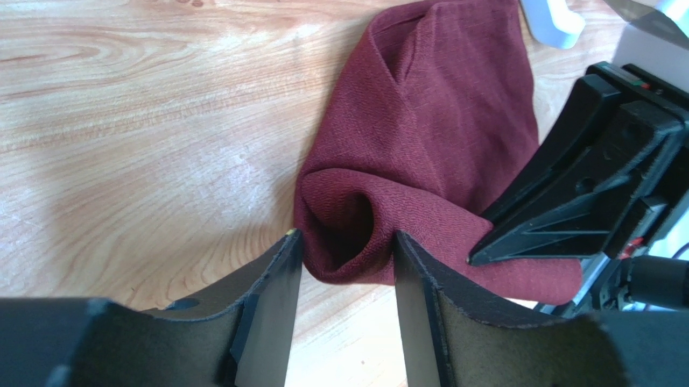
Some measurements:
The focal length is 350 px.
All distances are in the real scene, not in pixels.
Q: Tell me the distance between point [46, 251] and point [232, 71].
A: Approximately 9.0cm.
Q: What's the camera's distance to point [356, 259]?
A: Its depth is about 14.5cm.
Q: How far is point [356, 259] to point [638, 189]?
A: ~14.9cm
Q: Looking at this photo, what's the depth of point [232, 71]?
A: Estimated at 14.2cm.
